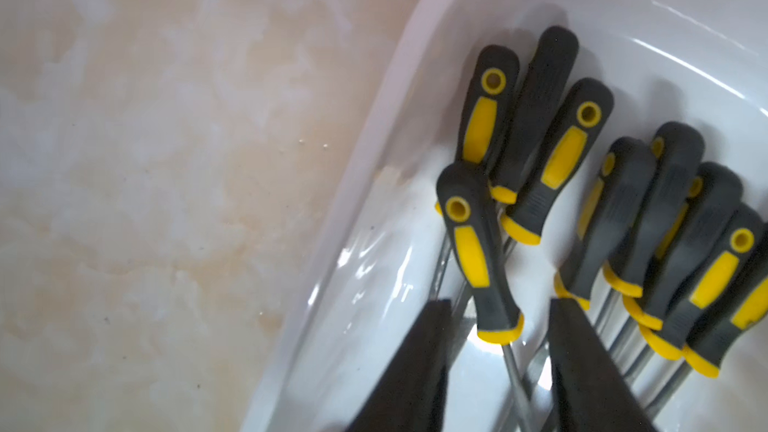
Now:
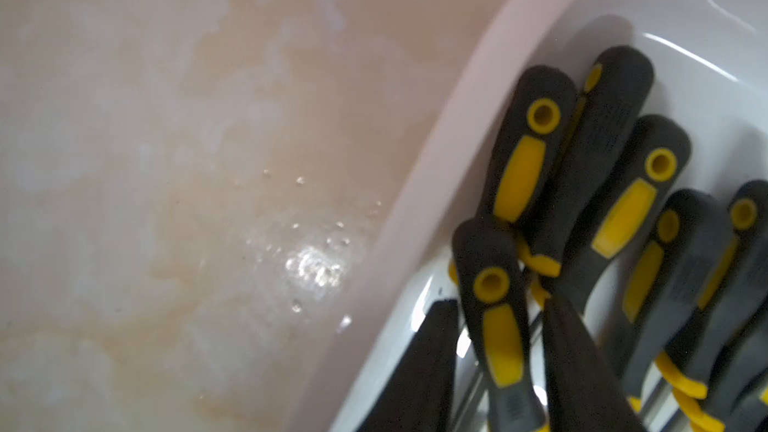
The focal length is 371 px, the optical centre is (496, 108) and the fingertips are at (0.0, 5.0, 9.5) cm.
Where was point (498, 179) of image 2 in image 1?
[464, 131]
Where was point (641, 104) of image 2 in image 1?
[570, 69]
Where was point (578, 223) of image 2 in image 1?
[531, 163]
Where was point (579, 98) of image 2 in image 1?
[522, 67]
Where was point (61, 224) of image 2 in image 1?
[161, 186]
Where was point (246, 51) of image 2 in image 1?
[282, 52]
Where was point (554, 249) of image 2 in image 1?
[510, 182]
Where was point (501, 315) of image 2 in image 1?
[467, 232]
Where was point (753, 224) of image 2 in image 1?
[662, 154]
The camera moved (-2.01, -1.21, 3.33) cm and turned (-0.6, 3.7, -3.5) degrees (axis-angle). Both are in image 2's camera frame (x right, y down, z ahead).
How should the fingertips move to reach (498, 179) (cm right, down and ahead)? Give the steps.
Match in image 1: (464, 131)
Lens distortion: small
Corrected for the turn = (464, 131) rotated by (0.6, -3.7, 3.5) degrees = (438, 125)
Parallax in x = 438 - 498 = -60 px
Pixels from centre = 438 - 496 = -58 px
Depth = (focal length · move right - pixels from centre · move ahead) / parallax = (371 · (-2.01) - (-58) · 3.33) / (-60) = (-745.71 - (-193.14)) / (-60) = -552.57 / (-60) = 9.2 cm
Right of the camera = (x - centre x) · depth / focal length = (498 - 496) · 9.2 / 371 = 0.0 cm
Down from the camera = (y - centre y) · depth / focal length = (179 - 108) · 9.2 / 371 = 1.8 cm
From the fingertips = (right, down, depth) - fingertips = (0.0, 1.8, 9.2) - (0.0, 5.0, 9.5) = (0.0, -3.2, -0.3) cm
Would closing now pinch that exact spot? no
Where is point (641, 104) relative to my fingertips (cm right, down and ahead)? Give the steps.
Match in image 1: (570, 69)
Lens distortion: small
Corrected for the turn = (570, 69) rotated by (0.6, -3.7, 3.5) degrees = (548, 69)
Parallax in x = 548 - 641 = -93 px
Pixels from centre = 548 - 496 = 52 px
Depth = (focal length · move right - pixels from centre · move ahead) / parallax = (371 · (-2.01) - 52 · 3.33) / (-93) = (-745.71 - 173.16) / (-93) = -918.87 / (-93) = 9.9 cm
Right of the camera = (x - centre x) · depth / focal length = (641 - 496) · 9.9 / 371 = 3.9 cm
Down from the camera = (y - centre y) · depth / focal length = (104 - 108) · 9.9 / 371 = -0.1 cm
From the fingertips = (right, down, depth) - fingertips = (3.9, -0.1, 9.9) - (0.0, 5.0, 9.5) = (3.9, -5.1, 0.4) cm
Would closing now pinch that exact spot? no
